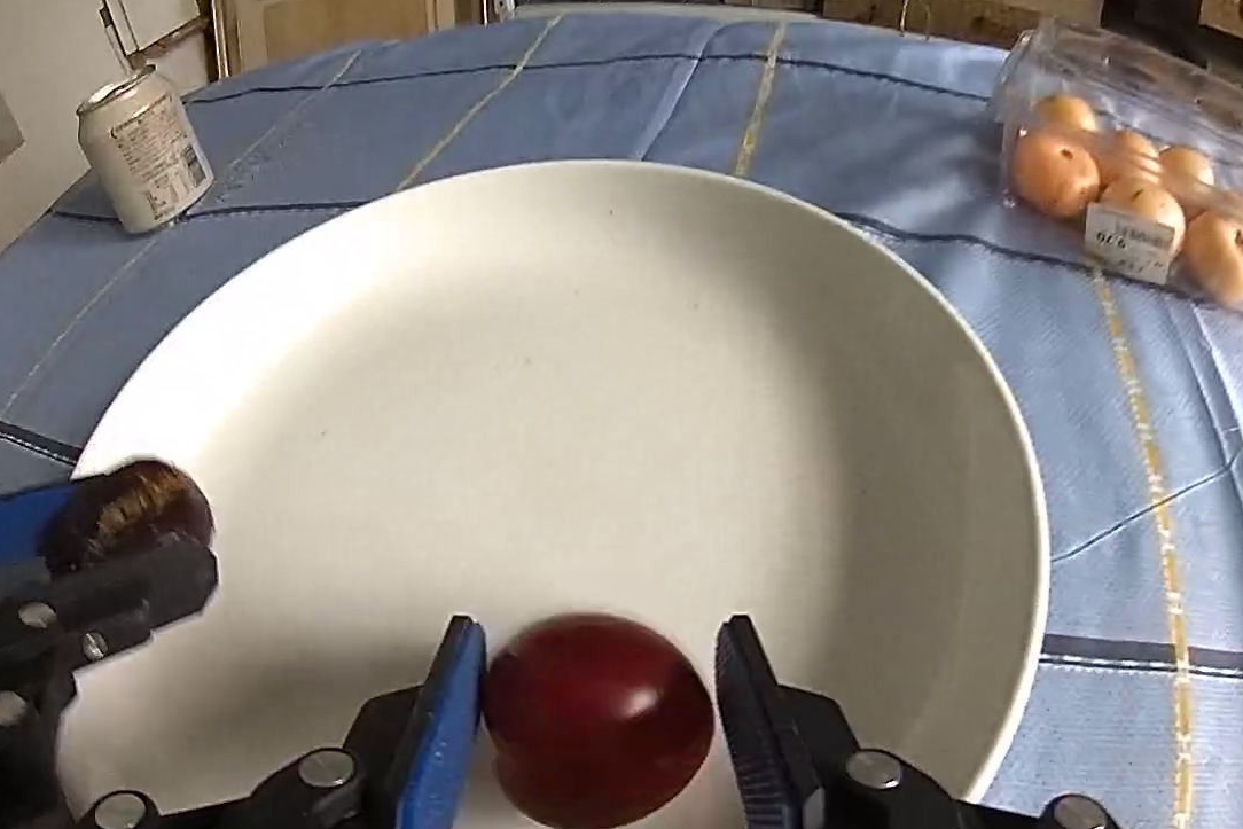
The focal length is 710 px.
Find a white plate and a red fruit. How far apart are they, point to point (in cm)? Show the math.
White plate: at (509, 398), depth ≈ 20.8 cm
Red fruit: at (593, 709), depth ≈ 10.7 cm
Gap across the image ≈ 6.3 cm
Depth gap = 20.8 - 10.7 = 10.1 cm
Distance = sqrt(gap across the image^2 + depth gap^2) = sqrt(6.3^2 + 10.1^2) = 11.9 cm
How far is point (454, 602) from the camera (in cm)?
16.7
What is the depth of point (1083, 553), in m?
0.159
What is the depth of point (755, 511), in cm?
17.4
